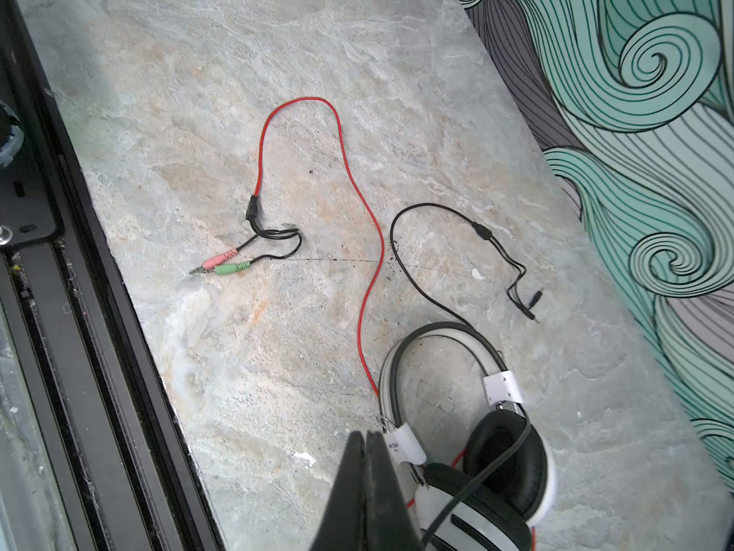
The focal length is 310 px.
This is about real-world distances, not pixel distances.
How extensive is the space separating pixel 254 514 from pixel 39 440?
17.4 centimetres

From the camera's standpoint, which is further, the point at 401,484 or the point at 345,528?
the point at 401,484

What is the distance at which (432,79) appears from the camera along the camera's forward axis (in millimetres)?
545

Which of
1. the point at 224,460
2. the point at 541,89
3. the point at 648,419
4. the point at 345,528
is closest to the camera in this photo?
the point at 345,528

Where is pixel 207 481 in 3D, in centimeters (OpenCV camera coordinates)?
(-13.8, 16.7, 26.9)

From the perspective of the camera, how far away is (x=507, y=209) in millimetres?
530

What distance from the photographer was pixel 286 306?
0.336 m

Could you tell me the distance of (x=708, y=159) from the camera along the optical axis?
0.470 metres

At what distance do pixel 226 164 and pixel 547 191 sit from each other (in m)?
0.561

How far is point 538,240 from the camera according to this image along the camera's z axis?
1.778 feet

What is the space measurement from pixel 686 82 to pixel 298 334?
25.66 inches

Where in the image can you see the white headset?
(488, 485)

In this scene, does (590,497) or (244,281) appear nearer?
(244,281)

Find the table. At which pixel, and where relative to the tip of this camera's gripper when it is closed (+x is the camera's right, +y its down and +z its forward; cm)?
(292,334), offset (-7.7, 0.9, 23.6)

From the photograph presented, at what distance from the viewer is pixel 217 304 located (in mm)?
309

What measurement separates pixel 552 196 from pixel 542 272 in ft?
0.547

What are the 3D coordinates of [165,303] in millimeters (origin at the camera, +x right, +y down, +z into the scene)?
(-191, 24, 291)

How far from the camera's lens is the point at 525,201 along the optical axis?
0.557 meters

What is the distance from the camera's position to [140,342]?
27.8 centimetres
